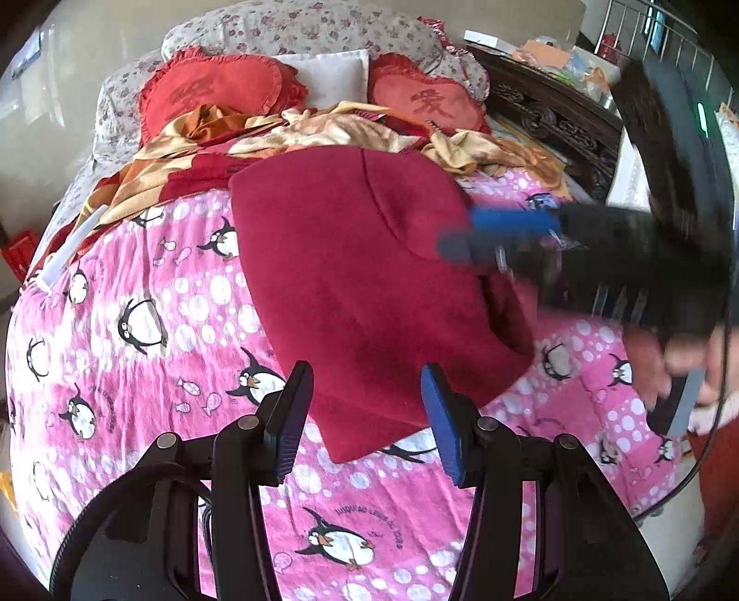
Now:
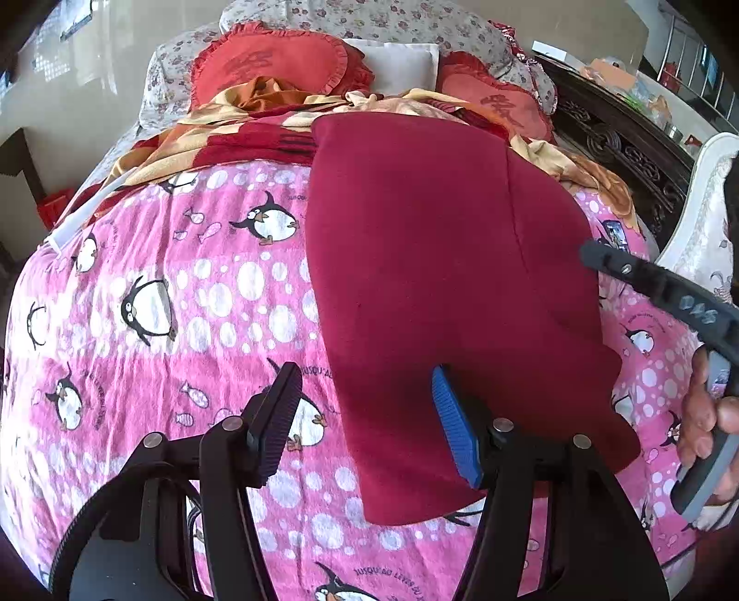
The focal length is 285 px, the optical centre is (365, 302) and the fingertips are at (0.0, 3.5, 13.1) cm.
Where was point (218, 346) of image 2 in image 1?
[202, 345]
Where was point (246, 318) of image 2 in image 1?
[220, 319]
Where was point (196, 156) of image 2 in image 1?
[160, 192]
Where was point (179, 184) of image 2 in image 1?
[150, 218]
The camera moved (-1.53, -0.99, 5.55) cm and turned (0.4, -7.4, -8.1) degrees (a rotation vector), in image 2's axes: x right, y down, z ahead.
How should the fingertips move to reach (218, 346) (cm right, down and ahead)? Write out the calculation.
Match in image 1: (202, 345)
Lens distortion: too large to triangulate
Depth by eye: about 16.8 cm
Right of the camera: about -9.7 cm
Down from the camera: about 2.9 cm
Offset = (right, down, depth) - fingertips = (-9.7, 2.9, 16.8) - (0.0, 3.5, 13.1) = (-9.7, -0.6, 3.7) cm
If I closed now, would that point be between the fingertips? no
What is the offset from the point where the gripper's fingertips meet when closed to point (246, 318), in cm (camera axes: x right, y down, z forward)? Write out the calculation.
Match in image 1: (220, 319)
Lens distortion: too large to triangulate
Depth by eye: about 17.2 cm
Right of the camera: about -7.7 cm
Down from the camera: about 1.1 cm
Offset = (right, down, depth) - fingertips = (-7.7, 1.1, 17.2) - (0.0, 3.5, 13.1) = (-7.7, -2.4, 4.1) cm
If I closed now, would that point be between the fingertips? no
